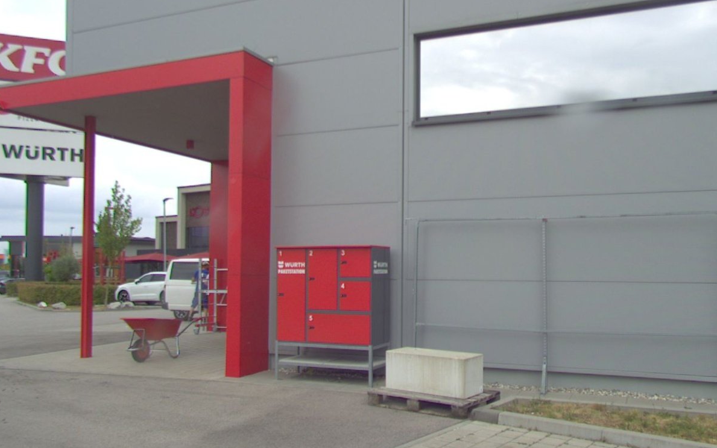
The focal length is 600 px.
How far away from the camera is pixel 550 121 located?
7076mm

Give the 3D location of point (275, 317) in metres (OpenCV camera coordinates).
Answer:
(-1.15, 1.29, 8.65)

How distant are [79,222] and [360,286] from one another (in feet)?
19.5

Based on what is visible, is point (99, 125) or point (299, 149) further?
point (99, 125)

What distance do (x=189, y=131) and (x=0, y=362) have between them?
194 inches

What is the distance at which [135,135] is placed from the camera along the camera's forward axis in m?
12.3

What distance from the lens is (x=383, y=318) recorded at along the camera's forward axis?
773 centimetres

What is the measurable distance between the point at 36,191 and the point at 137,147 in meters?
43.1

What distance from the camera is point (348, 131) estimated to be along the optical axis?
8276mm

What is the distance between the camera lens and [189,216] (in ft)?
189

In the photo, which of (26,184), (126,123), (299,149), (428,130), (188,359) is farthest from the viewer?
(26,184)

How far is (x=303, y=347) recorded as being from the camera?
7657mm

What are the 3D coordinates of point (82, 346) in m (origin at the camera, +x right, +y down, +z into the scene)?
(-5.53, 2.42, 12.71)

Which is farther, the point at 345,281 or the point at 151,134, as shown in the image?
the point at 151,134

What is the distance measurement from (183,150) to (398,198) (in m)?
7.20

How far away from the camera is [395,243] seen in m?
7.86

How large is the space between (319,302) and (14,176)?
49.1 metres

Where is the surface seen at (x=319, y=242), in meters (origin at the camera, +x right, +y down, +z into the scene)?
(-0.52, 0.26, 8.39)

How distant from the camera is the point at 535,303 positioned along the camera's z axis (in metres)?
6.98

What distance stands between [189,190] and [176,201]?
6.21 ft

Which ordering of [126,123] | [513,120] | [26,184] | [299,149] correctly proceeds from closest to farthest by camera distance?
1. [513,120]
2. [299,149]
3. [126,123]
4. [26,184]

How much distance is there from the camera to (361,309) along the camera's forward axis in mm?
7291

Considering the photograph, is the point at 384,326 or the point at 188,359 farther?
the point at 188,359
